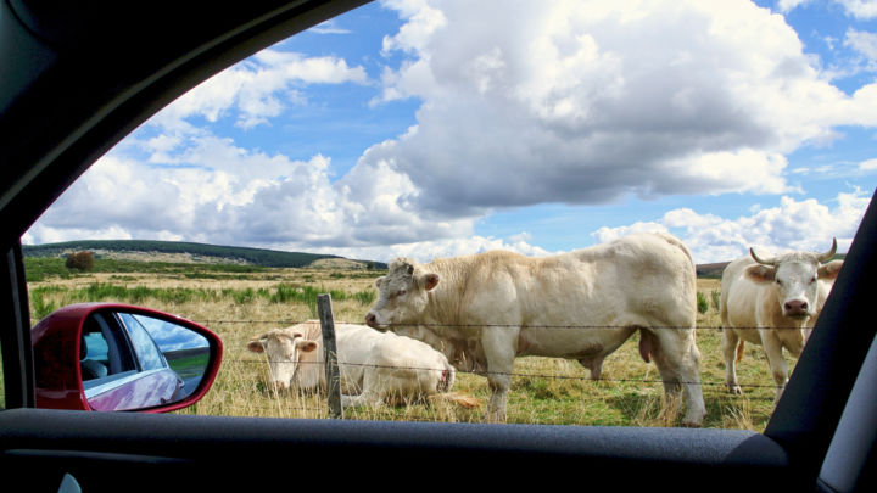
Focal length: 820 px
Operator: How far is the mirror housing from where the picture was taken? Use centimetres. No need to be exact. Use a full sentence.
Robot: The range from the camera to the mirror housing is 99 cm.
